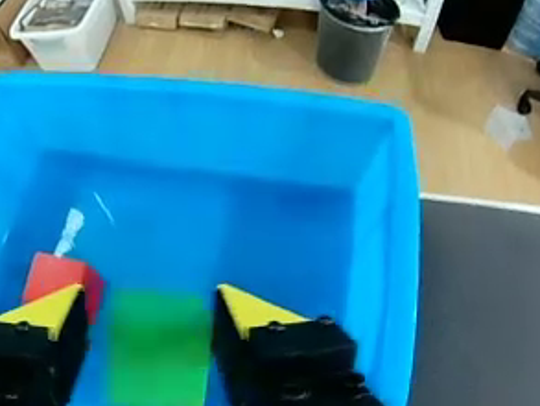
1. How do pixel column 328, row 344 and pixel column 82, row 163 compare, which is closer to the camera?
Pixel column 328, row 344.
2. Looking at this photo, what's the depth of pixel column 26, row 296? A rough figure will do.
160 mm.
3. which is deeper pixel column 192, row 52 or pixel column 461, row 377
Pixel column 192, row 52.
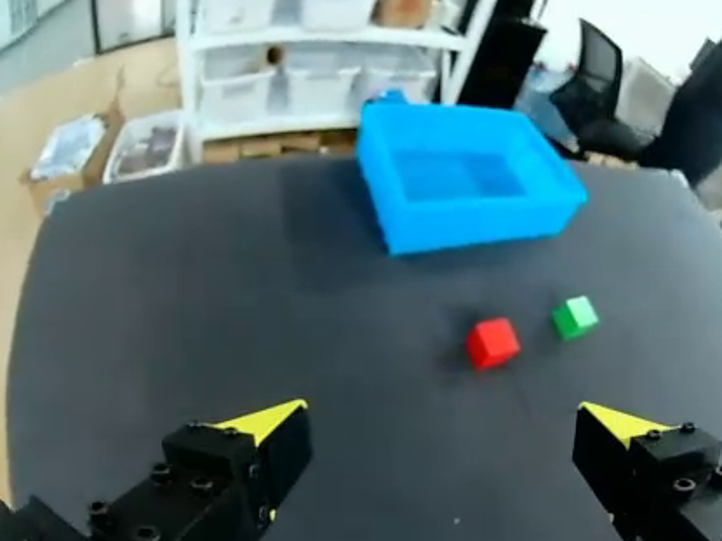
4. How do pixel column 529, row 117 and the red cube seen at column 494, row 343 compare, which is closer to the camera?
The red cube seen at column 494, row 343.
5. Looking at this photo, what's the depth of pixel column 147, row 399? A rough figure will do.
242 mm.
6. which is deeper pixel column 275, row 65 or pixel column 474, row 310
Pixel column 275, row 65.
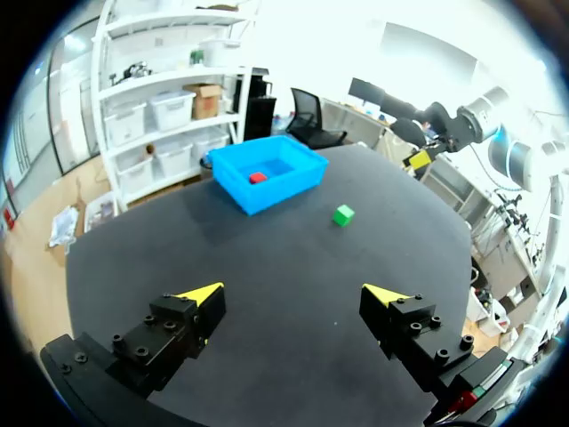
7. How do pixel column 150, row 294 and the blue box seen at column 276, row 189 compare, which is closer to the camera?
Pixel column 150, row 294.
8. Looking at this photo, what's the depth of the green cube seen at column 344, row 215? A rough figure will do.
373 mm.
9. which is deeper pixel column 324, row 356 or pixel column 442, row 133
Pixel column 442, row 133.
